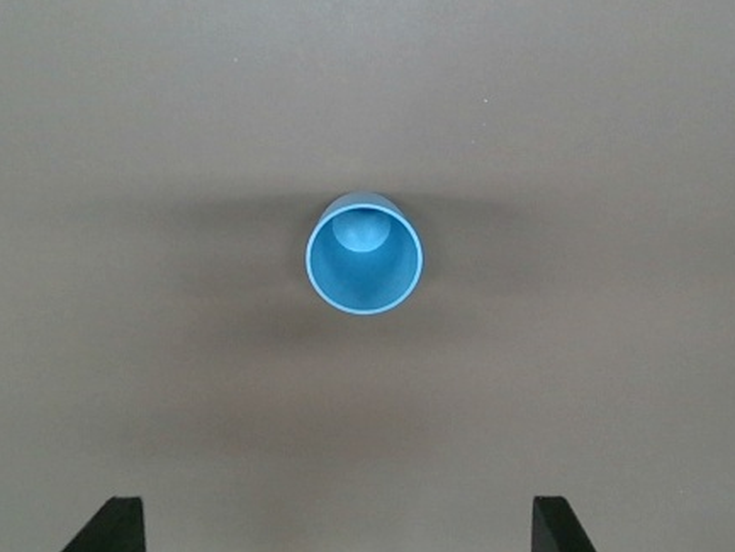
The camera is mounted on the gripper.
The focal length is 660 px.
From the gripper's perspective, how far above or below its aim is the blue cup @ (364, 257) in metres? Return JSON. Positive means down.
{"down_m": -0.033}
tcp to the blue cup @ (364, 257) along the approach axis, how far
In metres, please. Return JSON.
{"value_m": 0.386}
